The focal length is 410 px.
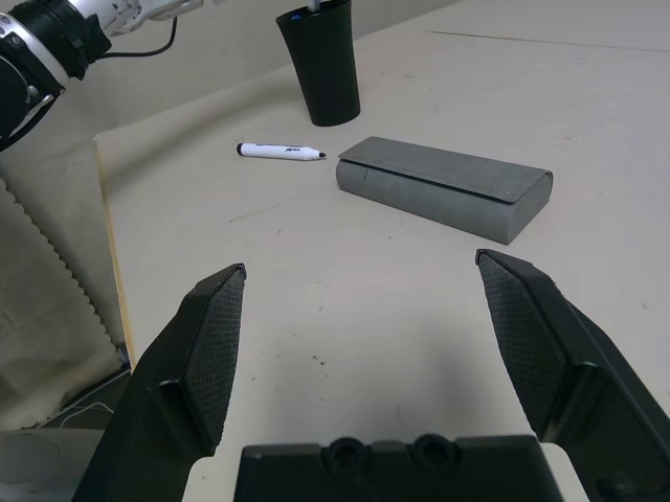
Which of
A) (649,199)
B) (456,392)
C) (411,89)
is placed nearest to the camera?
(456,392)

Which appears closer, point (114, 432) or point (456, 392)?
point (114, 432)

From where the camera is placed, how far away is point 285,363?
0.213 meters

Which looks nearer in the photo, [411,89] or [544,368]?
[544,368]

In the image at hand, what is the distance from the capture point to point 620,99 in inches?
13.85

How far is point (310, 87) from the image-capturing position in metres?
0.410

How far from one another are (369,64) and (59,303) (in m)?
0.843

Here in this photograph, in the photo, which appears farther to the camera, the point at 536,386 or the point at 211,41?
the point at 211,41

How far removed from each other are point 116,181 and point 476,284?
0.385m

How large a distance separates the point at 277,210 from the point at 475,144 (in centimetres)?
17.3

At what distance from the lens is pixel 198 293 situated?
10.5cm

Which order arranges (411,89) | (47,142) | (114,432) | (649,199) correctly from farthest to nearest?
(47,142) → (411,89) → (649,199) → (114,432)

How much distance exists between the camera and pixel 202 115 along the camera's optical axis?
0.553 m

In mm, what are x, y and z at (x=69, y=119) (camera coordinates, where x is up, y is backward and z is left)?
(261, -812, 520)

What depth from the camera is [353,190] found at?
31.4cm

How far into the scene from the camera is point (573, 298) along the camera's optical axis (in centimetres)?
20.2

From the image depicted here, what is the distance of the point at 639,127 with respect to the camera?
0.310 meters

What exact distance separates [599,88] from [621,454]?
1.339 feet

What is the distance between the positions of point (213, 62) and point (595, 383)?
3.277ft

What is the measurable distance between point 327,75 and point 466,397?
0.326 metres

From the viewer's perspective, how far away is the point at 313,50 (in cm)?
38.0

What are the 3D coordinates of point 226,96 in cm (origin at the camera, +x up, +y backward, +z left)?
(22.5, -59.8, 15.2)

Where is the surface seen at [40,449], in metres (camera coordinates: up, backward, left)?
(-0.176, -0.361, 0.257)
